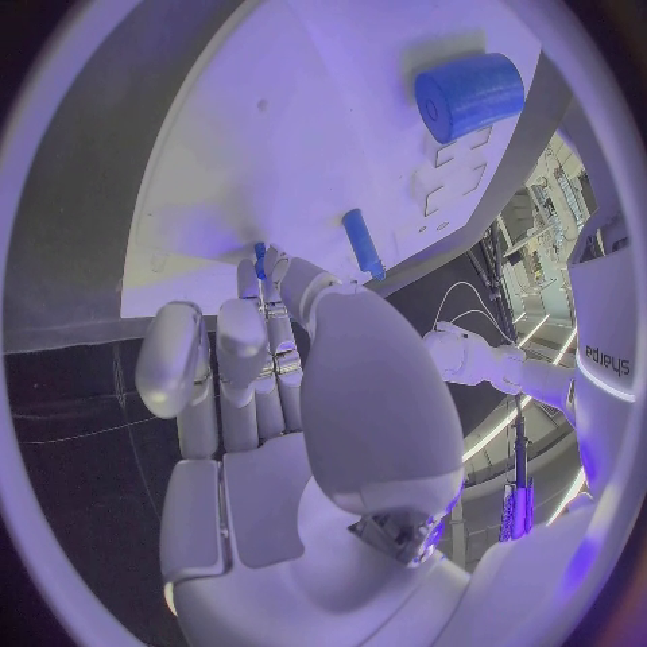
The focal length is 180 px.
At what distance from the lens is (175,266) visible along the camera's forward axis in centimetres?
11.8

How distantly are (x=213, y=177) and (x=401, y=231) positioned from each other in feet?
0.716

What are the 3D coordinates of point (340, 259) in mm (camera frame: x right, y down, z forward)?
(31, -66, 231)

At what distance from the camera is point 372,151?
9.7 centimetres

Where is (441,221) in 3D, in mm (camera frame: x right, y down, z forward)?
(190, -123, 222)

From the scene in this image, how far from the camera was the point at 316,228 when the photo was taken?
0.156 metres

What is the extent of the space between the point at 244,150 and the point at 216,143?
15mm

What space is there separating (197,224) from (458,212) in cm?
33.7

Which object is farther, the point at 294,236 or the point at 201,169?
the point at 294,236

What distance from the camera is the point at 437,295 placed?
65.8 cm

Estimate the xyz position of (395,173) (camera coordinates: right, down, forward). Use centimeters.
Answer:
(6.4, -9.7, 12.0)

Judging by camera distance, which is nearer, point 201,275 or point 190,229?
point 190,229

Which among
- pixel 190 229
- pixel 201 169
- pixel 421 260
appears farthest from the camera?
pixel 421 260

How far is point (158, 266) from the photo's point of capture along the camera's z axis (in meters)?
0.106

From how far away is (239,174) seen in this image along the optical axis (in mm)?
83

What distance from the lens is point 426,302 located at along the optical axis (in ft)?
2.221

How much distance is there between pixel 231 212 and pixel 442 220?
0.279 metres

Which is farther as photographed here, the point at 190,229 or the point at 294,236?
the point at 294,236

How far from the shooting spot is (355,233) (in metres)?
0.132

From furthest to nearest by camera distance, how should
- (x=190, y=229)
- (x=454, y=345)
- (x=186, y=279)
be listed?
(x=454, y=345), (x=186, y=279), (x=190, y=229)

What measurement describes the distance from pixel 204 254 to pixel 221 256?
0.016 meters

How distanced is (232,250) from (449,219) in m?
0.307

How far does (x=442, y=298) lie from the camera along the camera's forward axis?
64.8cm
